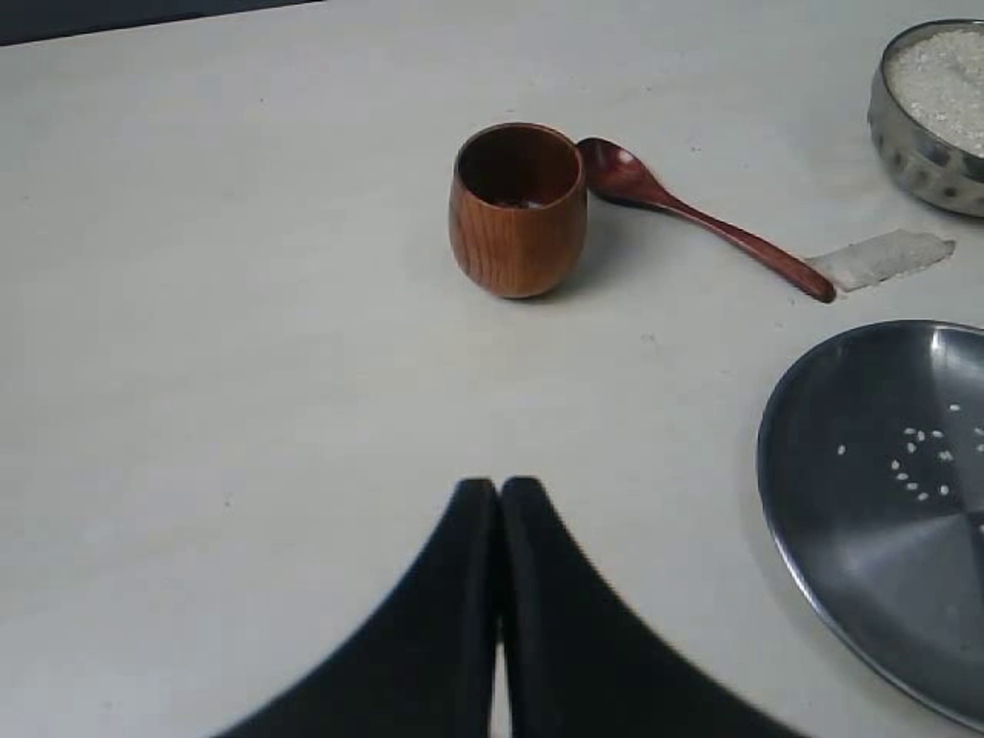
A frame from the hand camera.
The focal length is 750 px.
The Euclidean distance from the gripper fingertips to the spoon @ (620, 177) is 38 centimetres.
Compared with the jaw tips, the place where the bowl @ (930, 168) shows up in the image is higher.
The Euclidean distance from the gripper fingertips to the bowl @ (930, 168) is 43 centimetres.
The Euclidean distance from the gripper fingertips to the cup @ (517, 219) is 26 centimetres.
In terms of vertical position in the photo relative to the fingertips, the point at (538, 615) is further down.
